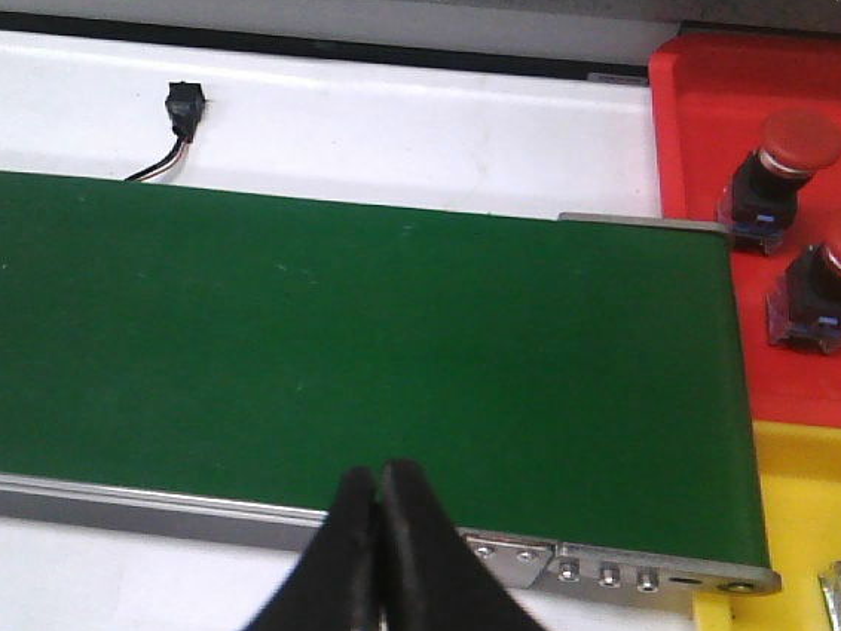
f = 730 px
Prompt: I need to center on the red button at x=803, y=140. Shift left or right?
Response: Easy: right.

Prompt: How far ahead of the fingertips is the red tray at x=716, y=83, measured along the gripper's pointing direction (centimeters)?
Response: Something like 37.5 cm.

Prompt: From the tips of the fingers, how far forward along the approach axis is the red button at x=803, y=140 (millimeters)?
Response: 250 mm along the approach axis.

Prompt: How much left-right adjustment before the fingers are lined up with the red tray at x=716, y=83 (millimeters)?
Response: 210 mm right.

